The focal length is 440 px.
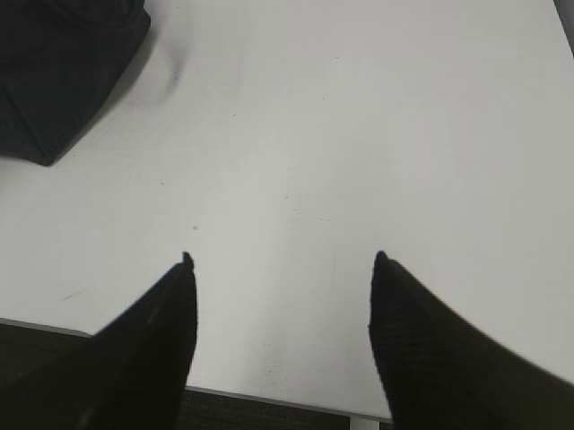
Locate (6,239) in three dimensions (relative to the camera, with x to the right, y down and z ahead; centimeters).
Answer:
(-23.5, 3.4, 36.9)

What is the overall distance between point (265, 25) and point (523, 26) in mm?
331

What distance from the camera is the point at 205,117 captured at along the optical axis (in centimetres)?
45.8

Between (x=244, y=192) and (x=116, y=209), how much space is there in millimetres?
114

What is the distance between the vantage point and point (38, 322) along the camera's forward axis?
33.2cm

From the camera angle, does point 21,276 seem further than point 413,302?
Yes

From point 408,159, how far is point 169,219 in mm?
237

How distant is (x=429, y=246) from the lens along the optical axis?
15.06 inches

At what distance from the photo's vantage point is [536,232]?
39.5cm

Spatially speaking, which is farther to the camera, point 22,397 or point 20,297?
point 20,297

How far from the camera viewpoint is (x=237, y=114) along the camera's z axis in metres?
0.463

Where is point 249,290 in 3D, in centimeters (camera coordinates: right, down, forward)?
(-3.1, 7.4, 35.3)

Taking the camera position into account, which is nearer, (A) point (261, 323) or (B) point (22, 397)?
(B) point (22, 397)

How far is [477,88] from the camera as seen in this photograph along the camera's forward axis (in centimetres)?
50.0

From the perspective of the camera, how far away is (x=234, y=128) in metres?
0.451

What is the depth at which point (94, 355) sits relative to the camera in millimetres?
76

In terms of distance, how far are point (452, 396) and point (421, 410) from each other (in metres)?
0.018

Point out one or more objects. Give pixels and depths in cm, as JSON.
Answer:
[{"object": "bag", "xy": [63, 73], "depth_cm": 39.0}]
